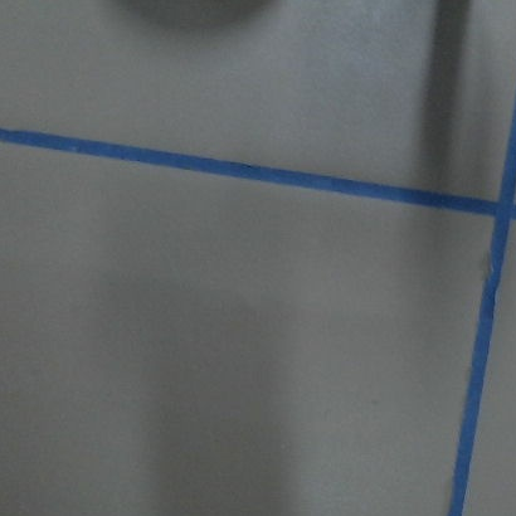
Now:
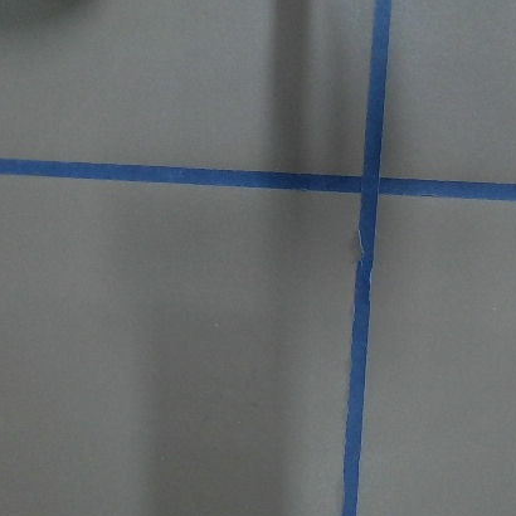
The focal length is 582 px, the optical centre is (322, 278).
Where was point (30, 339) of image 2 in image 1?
[168, 323]
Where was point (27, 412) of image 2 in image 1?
[156, 392]
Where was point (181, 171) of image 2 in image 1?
[330, 180]
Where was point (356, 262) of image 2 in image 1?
[485, 279]
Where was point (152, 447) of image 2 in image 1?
[275, 436]
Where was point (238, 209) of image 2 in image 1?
[380, 220]
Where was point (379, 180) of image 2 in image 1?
[513, 207]
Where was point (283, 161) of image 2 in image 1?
[426, 181]
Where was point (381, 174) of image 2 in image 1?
out of view
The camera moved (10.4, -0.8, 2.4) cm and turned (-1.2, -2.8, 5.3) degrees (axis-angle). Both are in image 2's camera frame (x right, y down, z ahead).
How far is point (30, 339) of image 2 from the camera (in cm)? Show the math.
In image 1: (168, 323)
Lens distortion: small
With the camera's turn undone = (168, 323) rotated by (1.2, 2.8, -5.3) degrees = (202, 323)
Disparity in x = 202 - 30 = 172 px
Pixels from centre = 202 - 322 = -120 px
Depth = (focal length * move right - pixels from centre * move ahead) / disparity = (582 * 10.4 - (-120) * 2.4) / 172 = (6052.8 - (-288)) / 172 = 6340.8 / 172 = 36.9 cm
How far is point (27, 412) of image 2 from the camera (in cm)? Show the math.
In image 1: (156, 392)
Lens distortion: small
With the camera's turn undone = (156, 392) rotated by (1.2, 2.8, -5.3) degrees = (197, 391)
Disparity in x = 197 - 27 = 170 px
Pixels from centre = 197 - 322 = -125 px
Depth = (focal length * move right - pixels from centre * move ahead) / disparity = (582 * 10.4 - (-125) * 2.4) / 170 = (6052.8 - (-300)) / 170 = 6352.8 / 170 = 37.4 cm
